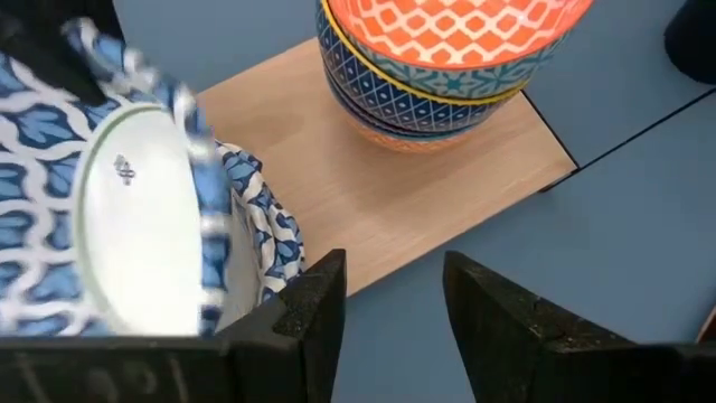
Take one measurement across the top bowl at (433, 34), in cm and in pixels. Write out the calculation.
Actual span ≈ 8.3 cm
Opposite edges: (349, 34), (562, 34)
Apparent span = 562 - 349 = 213 px
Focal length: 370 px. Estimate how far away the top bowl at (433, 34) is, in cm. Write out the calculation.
Distance from the camera = focal length × actual span / apparent span = 370 × 8.3 / 213 = 14.4 cm
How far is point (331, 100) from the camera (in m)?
0.29
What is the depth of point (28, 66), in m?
0.15
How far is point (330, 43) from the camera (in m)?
0.17
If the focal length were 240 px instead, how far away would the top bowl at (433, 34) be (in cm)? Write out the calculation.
Distance from the camera = focal length × actual span / apparent span = 240 × 8.3 / 213 = 9.4 cm
